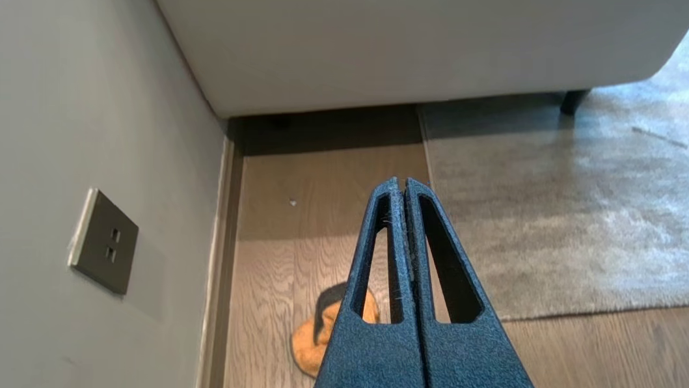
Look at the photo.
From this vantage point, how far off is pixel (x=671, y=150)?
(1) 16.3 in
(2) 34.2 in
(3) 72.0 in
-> (2) 34.2 in
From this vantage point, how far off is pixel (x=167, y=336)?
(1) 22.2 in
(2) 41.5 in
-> (1) 22.2 in
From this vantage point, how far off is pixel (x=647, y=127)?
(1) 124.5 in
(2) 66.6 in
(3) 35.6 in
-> (3) 35.6 in
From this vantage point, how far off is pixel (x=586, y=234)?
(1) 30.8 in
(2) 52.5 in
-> (1) 30.8 in
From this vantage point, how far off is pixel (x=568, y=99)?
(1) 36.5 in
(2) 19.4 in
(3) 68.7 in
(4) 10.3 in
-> (1) 36.5 in
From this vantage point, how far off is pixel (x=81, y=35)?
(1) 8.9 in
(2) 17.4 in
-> (2) 17.4 in
